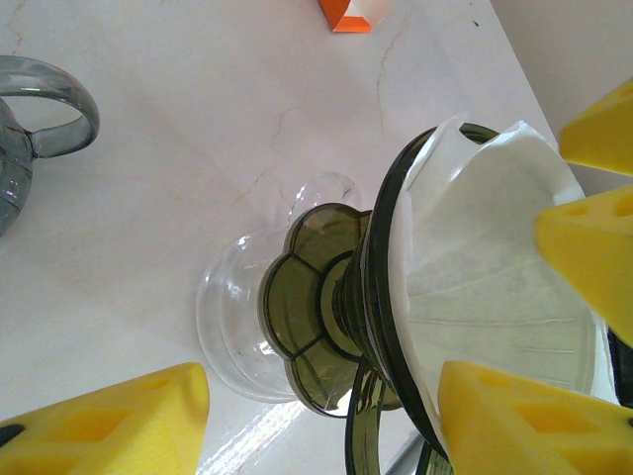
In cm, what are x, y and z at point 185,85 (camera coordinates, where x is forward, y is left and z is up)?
(26.4, 9.0, 10.3)

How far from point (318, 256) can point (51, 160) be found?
162 mm

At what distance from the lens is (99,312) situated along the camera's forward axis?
209mm

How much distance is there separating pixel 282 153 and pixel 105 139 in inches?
4.67

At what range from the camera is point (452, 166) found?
0.358 feet

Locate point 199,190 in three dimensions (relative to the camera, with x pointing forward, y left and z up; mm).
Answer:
(253, 77, 30)

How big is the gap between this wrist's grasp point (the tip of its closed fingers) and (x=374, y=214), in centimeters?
4.2

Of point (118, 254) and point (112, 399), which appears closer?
point (112, 399)

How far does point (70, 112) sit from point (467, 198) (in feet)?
0.73

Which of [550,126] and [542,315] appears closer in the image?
[542,315]

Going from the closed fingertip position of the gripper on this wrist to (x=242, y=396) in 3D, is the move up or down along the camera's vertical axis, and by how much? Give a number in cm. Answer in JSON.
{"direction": "down", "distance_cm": 6.3}

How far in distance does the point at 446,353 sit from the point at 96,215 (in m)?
0.20

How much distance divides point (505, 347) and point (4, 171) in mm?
224

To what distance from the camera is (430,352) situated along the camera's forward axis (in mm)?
157

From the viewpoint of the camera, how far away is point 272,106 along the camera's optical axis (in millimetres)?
298

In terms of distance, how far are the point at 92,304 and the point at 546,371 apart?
21.5 cm

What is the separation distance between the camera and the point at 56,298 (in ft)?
0.66

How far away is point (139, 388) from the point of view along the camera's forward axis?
77 mm

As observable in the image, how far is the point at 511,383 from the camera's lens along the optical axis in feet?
0.25

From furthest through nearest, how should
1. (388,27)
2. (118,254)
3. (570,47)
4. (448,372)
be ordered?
(570,47) > (388,27) > (118,254) > (448,372)

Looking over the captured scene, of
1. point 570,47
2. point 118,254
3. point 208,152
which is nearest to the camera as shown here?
point 118,254

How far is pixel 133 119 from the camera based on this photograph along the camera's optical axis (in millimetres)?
241

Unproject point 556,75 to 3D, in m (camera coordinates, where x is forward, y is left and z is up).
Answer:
(0.559, -0.348, 0.234)

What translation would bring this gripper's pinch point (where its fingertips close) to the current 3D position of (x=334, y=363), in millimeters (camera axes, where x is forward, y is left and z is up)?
(66, -6, -17)

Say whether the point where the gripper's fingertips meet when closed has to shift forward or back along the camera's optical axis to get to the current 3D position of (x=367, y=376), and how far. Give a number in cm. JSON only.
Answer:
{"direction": "forward", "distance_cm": 3.9}

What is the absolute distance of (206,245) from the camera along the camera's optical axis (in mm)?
248

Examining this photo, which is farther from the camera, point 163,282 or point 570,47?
point 570,47
